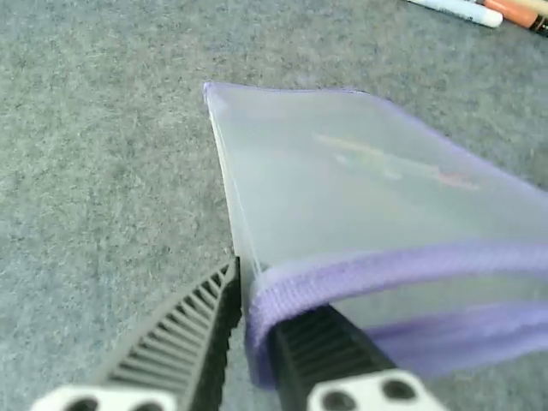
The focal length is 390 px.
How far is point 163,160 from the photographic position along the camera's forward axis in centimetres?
23.6

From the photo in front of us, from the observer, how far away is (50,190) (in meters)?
0.230

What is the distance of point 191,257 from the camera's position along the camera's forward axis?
0.728ft

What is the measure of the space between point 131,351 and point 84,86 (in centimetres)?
20.4

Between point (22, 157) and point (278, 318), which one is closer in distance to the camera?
point (278, 318)

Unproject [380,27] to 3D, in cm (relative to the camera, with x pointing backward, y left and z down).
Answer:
(-25.7, -7.4, -11.4)

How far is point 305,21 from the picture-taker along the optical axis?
0.255 meters

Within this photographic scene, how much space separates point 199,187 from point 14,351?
0.130 metres

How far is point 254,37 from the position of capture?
0.826 ft

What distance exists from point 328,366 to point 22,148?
230mm

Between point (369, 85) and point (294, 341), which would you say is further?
point (369, 85)

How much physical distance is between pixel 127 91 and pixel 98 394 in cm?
20.7

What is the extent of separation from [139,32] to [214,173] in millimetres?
104

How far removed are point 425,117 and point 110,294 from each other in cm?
21.7

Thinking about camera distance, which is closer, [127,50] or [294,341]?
[294,341]

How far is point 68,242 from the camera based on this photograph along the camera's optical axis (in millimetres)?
223

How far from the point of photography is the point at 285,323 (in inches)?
3.91

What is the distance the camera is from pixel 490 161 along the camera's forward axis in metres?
0.248

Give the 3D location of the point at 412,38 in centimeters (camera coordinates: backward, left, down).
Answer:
(-25.7, -9.5, -10.7)

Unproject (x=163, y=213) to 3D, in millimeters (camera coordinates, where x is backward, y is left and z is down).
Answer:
(-228, 61, 7)

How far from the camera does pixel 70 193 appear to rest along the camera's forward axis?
0.230 metres
